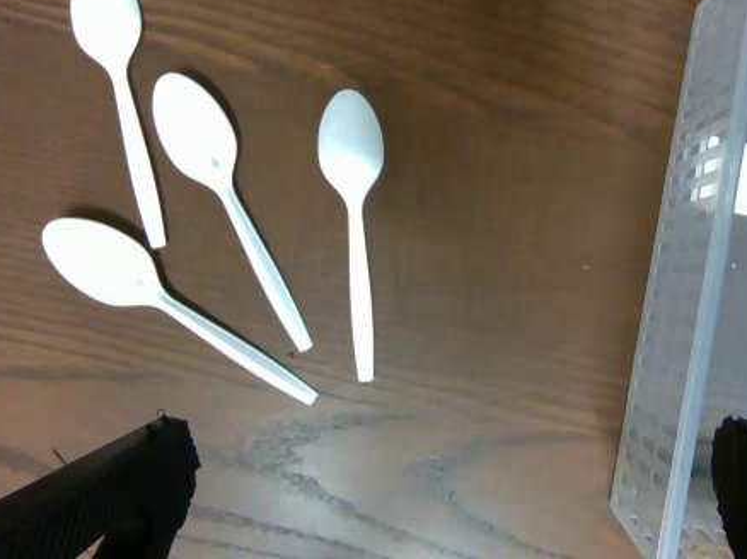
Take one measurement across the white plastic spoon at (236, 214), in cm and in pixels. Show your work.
Real size ≈ 17.2 cm
Opposite edges: (167, 76), (305, 350)
Size in pixels = √((305 - 167)² + (350 - 76)²) = 307 px
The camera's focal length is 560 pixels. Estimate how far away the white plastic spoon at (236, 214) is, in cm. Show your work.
Distance from the camera = focal length × real size / size in pixels = 560 × 17.2 / 307 = 31.4 cm
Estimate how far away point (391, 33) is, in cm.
32.9
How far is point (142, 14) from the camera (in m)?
0.316
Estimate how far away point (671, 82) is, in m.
0.346
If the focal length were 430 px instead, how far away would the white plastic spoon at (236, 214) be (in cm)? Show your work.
Distance from the camera = focal length × real size / size in pixels = 430 × 17.2 / 307 = 24.1 cm
